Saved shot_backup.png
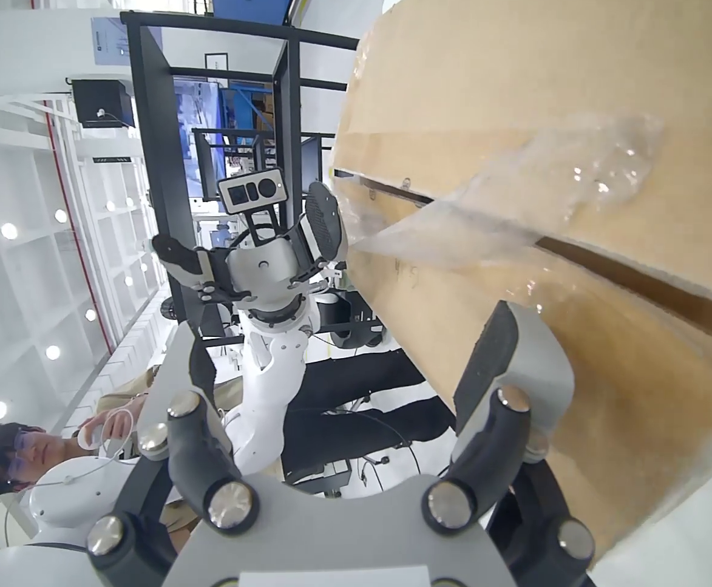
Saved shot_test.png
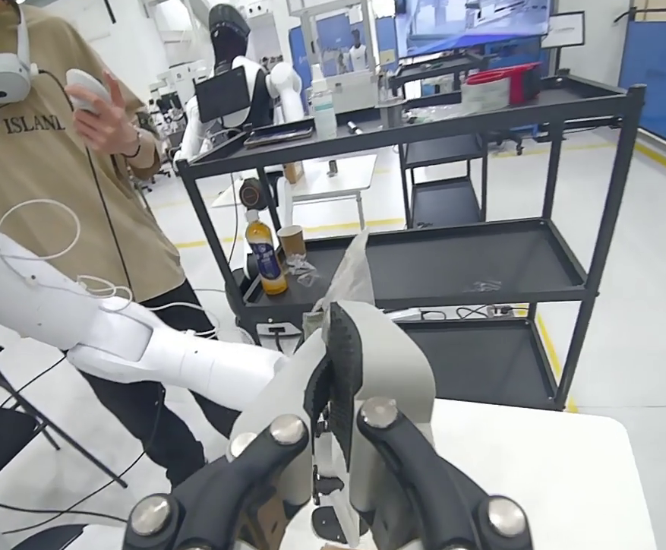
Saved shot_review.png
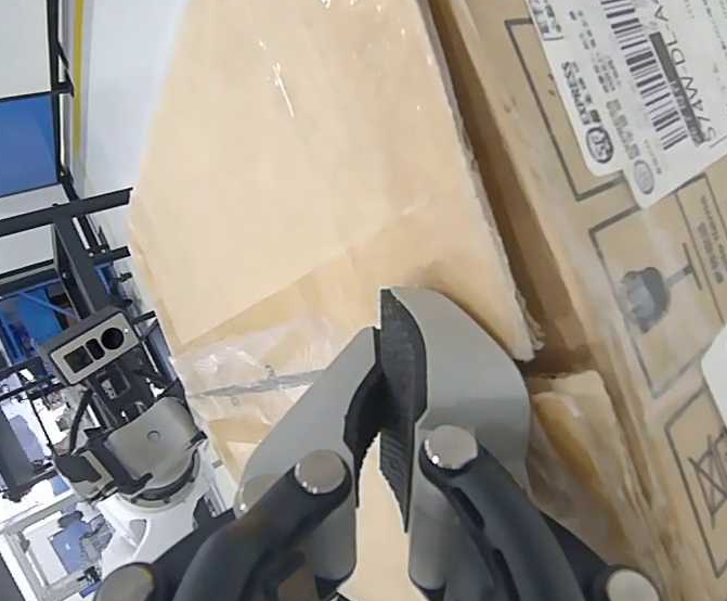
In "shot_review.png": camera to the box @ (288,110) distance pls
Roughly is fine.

5 inches or so.

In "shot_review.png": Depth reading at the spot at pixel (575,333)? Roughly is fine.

About 4 inches.

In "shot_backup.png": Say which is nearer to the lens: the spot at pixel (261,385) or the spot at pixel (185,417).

The spot at pixel (185,417) is closest.

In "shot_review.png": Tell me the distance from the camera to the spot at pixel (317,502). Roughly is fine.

3 inches.

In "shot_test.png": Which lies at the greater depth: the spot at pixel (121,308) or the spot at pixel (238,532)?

The spot at pixel (121,308).

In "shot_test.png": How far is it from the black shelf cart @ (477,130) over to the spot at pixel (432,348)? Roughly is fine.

Estimated: 25 inches.

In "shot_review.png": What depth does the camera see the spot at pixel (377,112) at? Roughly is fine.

It's about 4 inches away.

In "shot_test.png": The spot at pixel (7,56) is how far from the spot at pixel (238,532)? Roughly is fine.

36 inches or so.

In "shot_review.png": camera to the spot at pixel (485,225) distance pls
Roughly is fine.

Somewhere near 4 inches.

